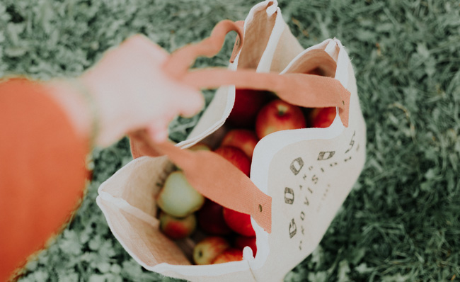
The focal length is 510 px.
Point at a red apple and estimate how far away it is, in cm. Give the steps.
Position in the image: (278, 118)
Endpoints: (255, 123), (303, 113)
Size in the image = sqrt((303 - 255)^2 + (123 - 113)^2) = 49 px
Physical size ≈ 7.3 cm
Distance from the camera = focal length * physical size / size in the image = 510 * 7.3 / 49 = 76.0 cm
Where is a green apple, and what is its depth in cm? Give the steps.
Position in the image: (179, 196)
Endpoints: (165, 181), (194, 211)
Size in the image = sqrt((194 - 165)^2 + (211 - 181)^2) = 42 px
Physical size ≈ 6.3 cm
Distance from the camera = focal length * physical size / size in the image = 510 * 6.3 / 42 = 76.5 cm
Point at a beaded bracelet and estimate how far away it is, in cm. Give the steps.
Position in the image: (91, 108)
Endpoints: (78, 79), (95, 146)
Size in the image = sqrt((95 - 78)^2 + (146 - 79)^2) = 69 px
Physical size ≈ 6.1 cm
Distance from the camera = focal length * physical size / size in the image = 510 * 6.1 / 69 = 45.1 cm
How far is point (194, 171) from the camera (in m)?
0.557
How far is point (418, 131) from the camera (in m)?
0.942
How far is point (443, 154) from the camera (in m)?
0.922
